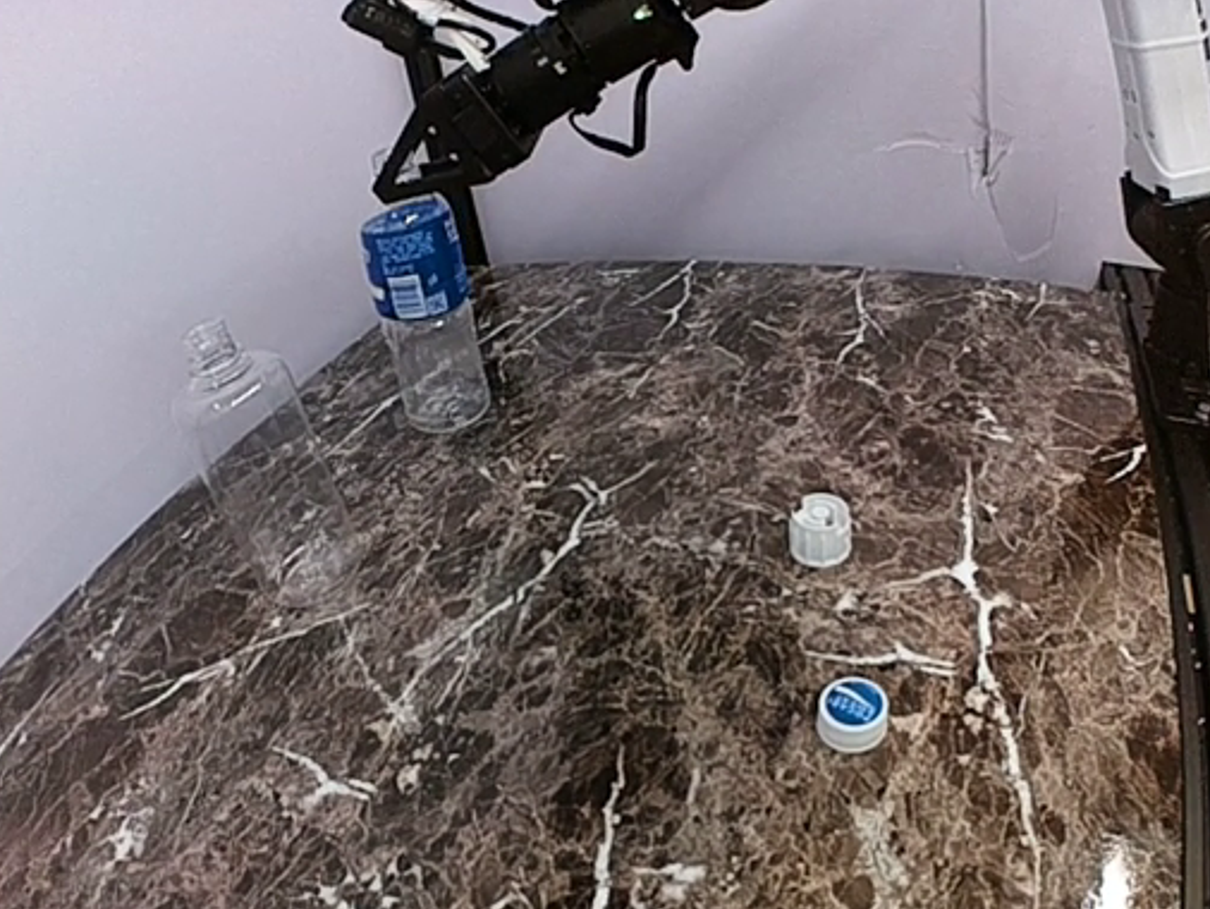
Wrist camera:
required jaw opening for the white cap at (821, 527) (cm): 3.1
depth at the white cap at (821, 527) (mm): 412
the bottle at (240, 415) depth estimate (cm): 38.6
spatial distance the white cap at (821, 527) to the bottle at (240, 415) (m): 0.305
